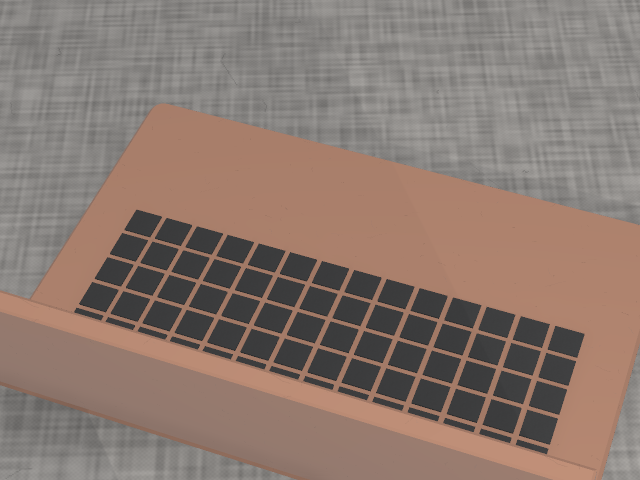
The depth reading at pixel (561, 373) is 74.2 cm.
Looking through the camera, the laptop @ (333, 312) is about 77.2 cm away.
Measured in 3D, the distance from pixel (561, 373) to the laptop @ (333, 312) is 12.6 cm.
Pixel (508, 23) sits 94.1 cm from the camera.
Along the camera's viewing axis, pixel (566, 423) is 72.4 cm out.
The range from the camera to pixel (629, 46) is 92.5 cm.
